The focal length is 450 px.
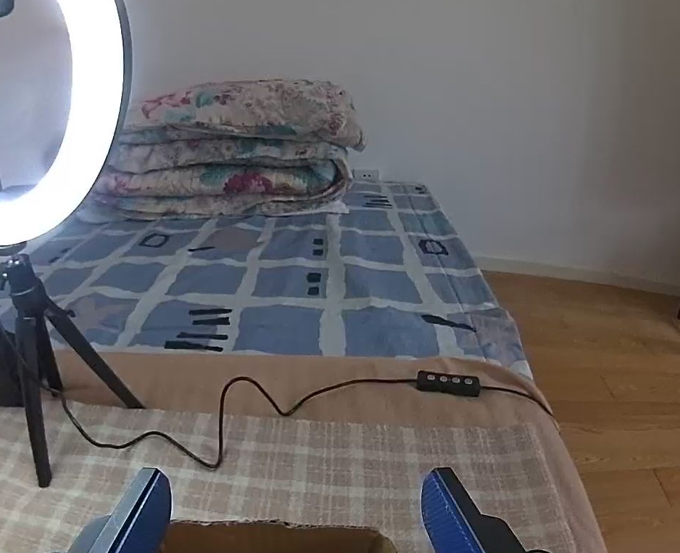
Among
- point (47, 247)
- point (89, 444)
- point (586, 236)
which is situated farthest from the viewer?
point (586, 236)

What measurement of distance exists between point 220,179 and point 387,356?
0.669m

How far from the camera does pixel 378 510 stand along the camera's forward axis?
1.011ft

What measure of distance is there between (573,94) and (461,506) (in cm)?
159.8

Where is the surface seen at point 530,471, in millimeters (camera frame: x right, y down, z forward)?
(171, 161, 337)

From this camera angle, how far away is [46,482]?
29.8 centimetres

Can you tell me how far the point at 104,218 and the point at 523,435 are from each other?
3.398 ft

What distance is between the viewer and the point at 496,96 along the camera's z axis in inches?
52.44

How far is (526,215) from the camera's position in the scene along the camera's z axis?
4.899 ft

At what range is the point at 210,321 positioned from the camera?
1.948 feet

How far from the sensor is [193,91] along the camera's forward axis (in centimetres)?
95.2

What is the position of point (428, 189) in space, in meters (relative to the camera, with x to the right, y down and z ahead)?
(0.270, -0.270, 1.341)

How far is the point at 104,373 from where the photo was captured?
0.376 meters

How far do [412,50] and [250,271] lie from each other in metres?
0.980

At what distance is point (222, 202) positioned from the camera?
1028mm

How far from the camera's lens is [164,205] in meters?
1.016

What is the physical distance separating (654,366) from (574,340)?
28.2cm

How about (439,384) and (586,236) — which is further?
(586,236)

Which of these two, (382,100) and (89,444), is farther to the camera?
(382,100)

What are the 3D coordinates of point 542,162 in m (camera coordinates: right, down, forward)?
(0.702, -0.416, 1.413)

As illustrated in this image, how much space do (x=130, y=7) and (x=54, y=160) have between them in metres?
1.385

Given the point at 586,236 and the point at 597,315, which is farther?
the point at 586,236

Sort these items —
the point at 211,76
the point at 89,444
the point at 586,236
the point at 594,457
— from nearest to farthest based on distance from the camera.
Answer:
the point at 89,444 → the point at 594,457 → the point at 211,76 → the point at 586,236
